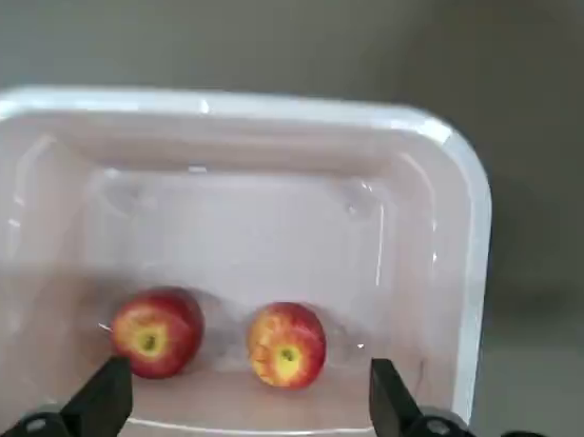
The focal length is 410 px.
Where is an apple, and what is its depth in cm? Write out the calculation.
Location: (286, 337)
Endpoints: (287, 302), (287, 388)
Size in the image = 388 − 302 = 86 px
Real size ≈ 6.9 cm
Depth = focal length × real size ÷ size in the image = 410 × 6.9 ÷ 86 = 32.9 cm
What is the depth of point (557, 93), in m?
0.366
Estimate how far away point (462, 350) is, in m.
0.239
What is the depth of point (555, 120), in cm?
36.7
